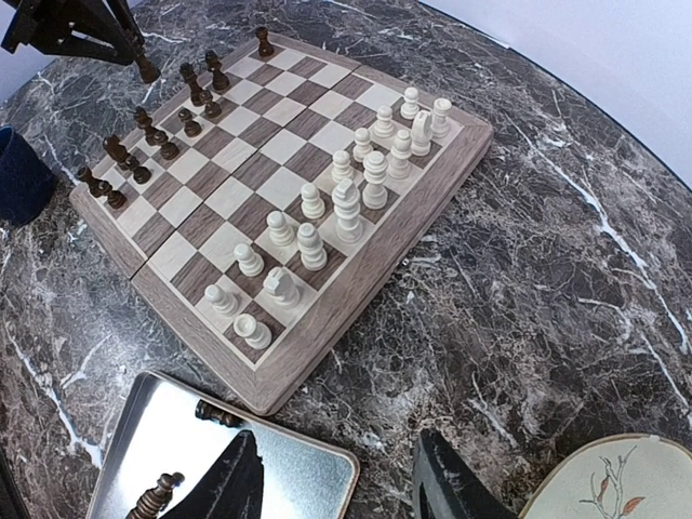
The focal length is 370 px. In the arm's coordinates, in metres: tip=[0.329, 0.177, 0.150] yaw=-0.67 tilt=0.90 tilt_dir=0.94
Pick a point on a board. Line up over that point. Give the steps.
Board: pixel (294, 105)
Going straight down, the gripper lands at: (350, 436)
Error right in the picture ≈ -0.043 m
Error up in the picture ≈ 0.265 m
Picture right, in the arm's axes = (cos(yaw), sin(yaw)) = (cos(-0.67), sin(-0.67)) = (0.784, -0.621)
Picture up, in the arm's axes = (-sin(yaw), cos(yaw)) = (0.621, 0.784)
Move = error right * picture right + error up * picture up = -0.043 * (0.784, -0.621) + 0.265 * (0.621, 0.784) = (0.131, 0.234) m
New position = tip + move = (0.329, 0.177) + (0.131, 0.234) = (0.460, 0.411) m
Distance to move = sqrt(0.131^2 + 0.234^2) = 0.268 m
Lined up already (within 0.02 m)? 0.268 >= 0.02, so no
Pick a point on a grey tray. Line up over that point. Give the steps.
Grey tray: pixel (310, 475)
Going straight down, the gripper lands at: (350, 436)
Error right in the picture ≈ -0.025 m
Error up in the picture ≈ -0.026 m
Picture right, in the arm's axes = (cos(yaw), sin(yaw)) = (cos(-0.67), sin(-0.67)) = (0.784, -0.621)
Picture up, in the arm's axes = (-sin(yaw), cos(yaw)) = (0.621, 0.784)
Move = error right * picture right + error up * picture up = -0.025 * (0.784, -0.621) + (-0.026) * (0.621, 0.784) = (-0.036, -0.005) m
New position = tip + move = (0.329, 0.177) + (-0.036, -0.005) = (0.293, 0.172) m
Distance to move = sqrt((-0.036)^2 + (-0.005)^2) = 0.036 m
Lined up already (within 0.02 m)? 0.036 >= 0.02, so no
